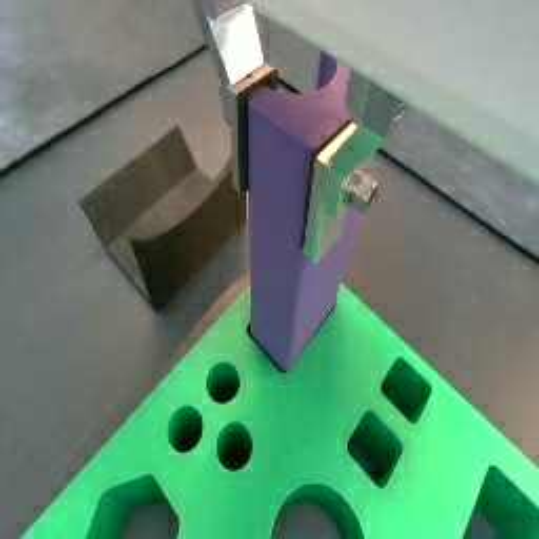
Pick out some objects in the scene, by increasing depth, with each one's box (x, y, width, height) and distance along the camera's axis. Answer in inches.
- green board with holes: [25, 288, 514, 251], 9.0 in
- dark brown curved block: [80, 128, 166, 182], 13.4 in

